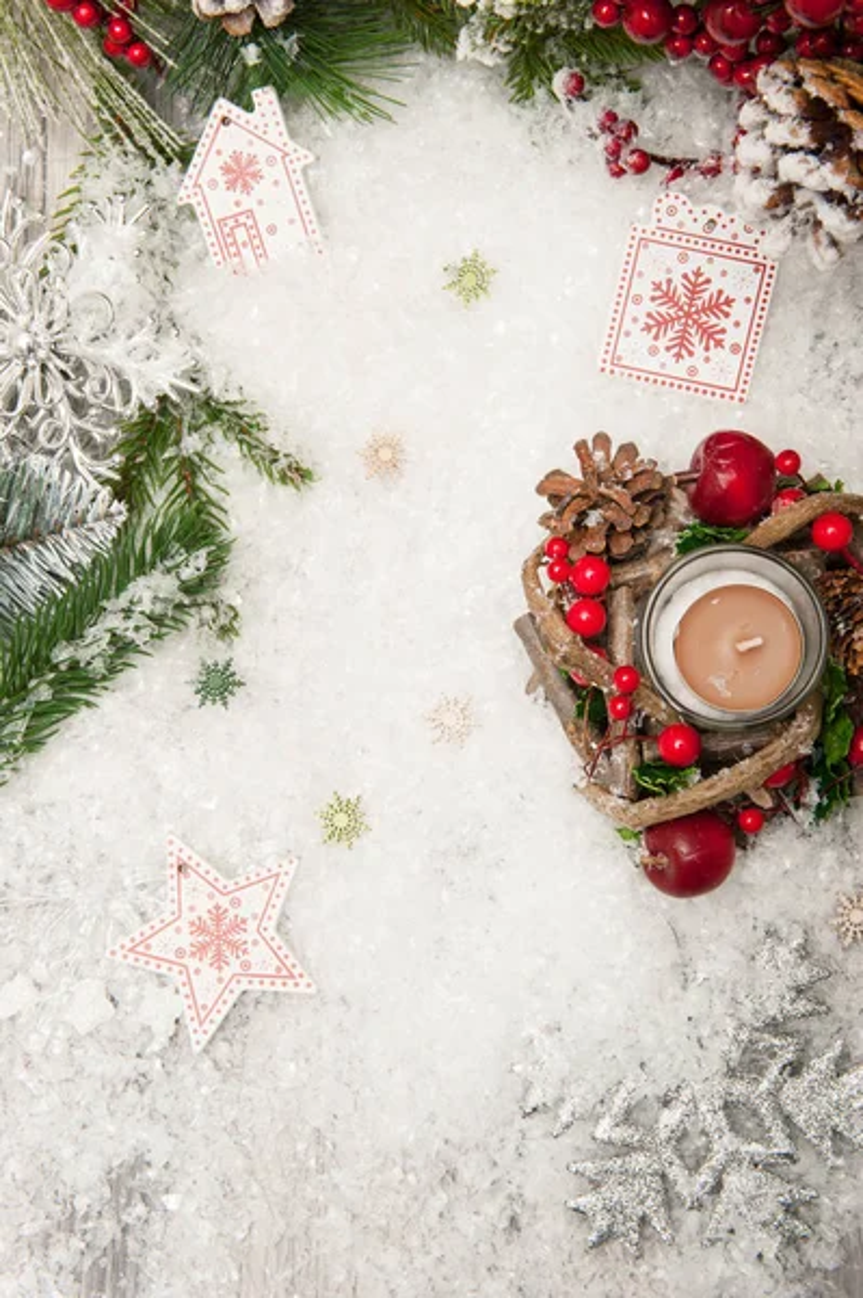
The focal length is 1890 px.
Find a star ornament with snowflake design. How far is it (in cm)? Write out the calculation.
Position in the image: (217, 939)
Endpoints: (200, 1050), (221, 877)
Size in pixels = √((221 − 200)² + (1050 − 877)²) = 174 px
Physical size ≈ 5.9 cm
Distance from the camera = focal length × physical size ÷ size in pixels = 1890 × 5.9 ÷ 174 = 64.1 cm
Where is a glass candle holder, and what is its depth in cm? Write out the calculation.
Position in the image: (732, 637)
Endpoints: (639, 626), (827, 650)
Size in pixels = √((827 − 639)² + (650 − 626)²) = 190 px
Physical size ≈ 5.7 cm
Distance from the camera = focal length × physical size ÷ size in pixels = 1890 × 5.7 ÷ 190 = 56.7 cm
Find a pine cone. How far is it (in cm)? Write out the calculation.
Position in the image: (606, 500)
Endpoints: (541, 524), (669, 479)
Size in pixels = √((669 − 541)² + (524 − 479)²) = 136 px
Physical size ≈ 4.3 cm
Distance from the camera = focal length × physical size ÷ size in pixels = 1890 × 4.3 ÷ 136 = 59.8 cm
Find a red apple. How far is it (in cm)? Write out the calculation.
Position in the image: (732, 479)
Endpoints: (725, 526), (738, 433)
Size in pixels = √((738 − 725)² + (526 − 433)²) = 94 px
Physical size ≈ 2.9 cm
Distance from the camera = focal length × physical size ÷ size in pixels = 1890 × 2.9 ÷ 94 = 58.3 cm
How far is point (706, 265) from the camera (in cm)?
64.1
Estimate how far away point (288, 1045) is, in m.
0.640
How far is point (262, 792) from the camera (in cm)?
64.9
